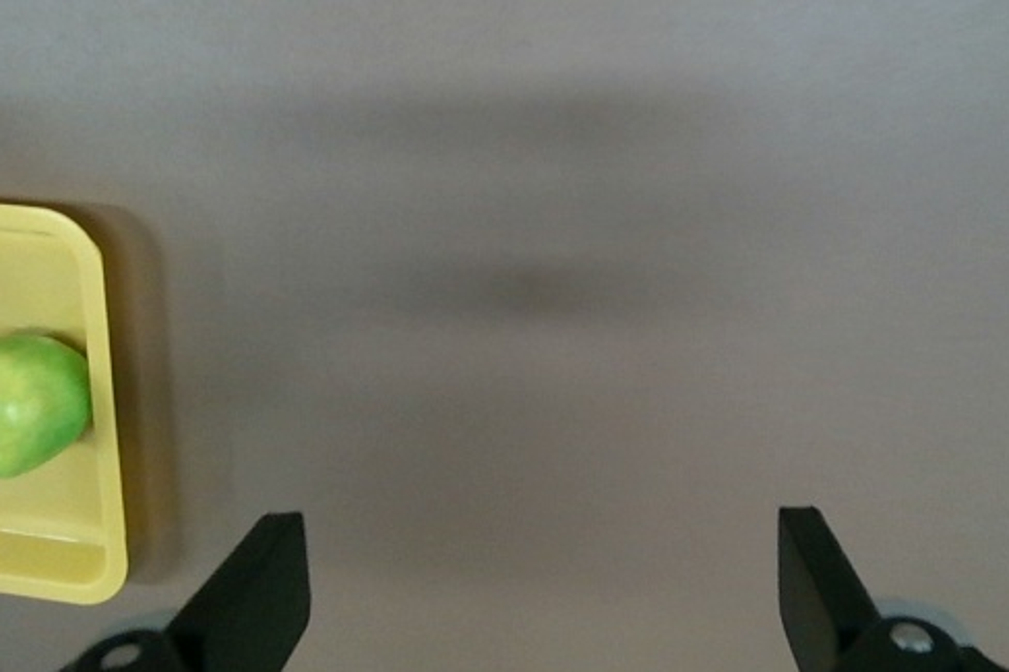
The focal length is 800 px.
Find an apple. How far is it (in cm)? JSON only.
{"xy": [9, 400], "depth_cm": 44.6}
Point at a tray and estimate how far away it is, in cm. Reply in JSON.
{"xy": [42, 534], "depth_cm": 54.1}
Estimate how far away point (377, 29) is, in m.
0.436
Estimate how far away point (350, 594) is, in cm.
52.3
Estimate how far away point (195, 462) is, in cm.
51.7
